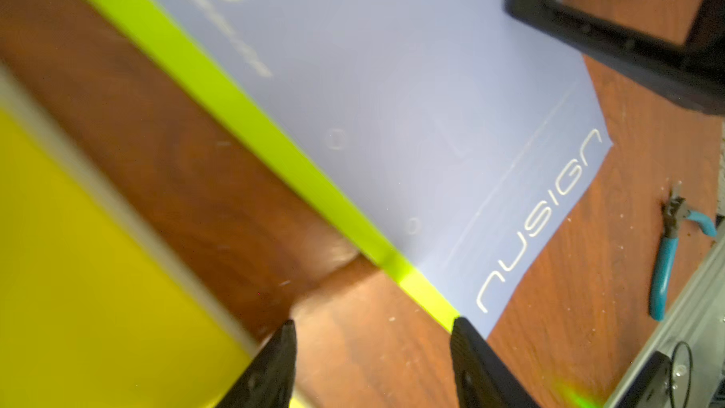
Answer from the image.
left or right of the jaws: the yellow notebook at 83,261
Answer:
left
how far is the yellow notebook at 83,261 off the gripper line vertically in the hand cam
(Unit: centimeters)
Answer:
up: 3.7 cm
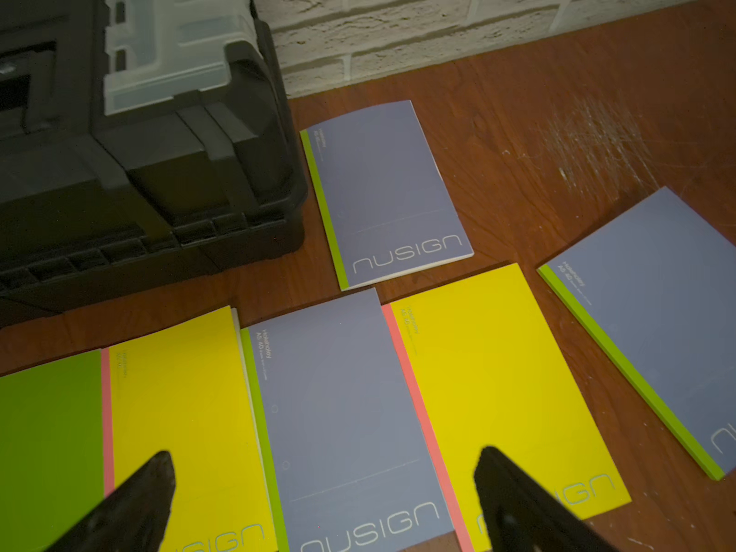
left or right of the jaws: the pages at 678,306
Answer:
right
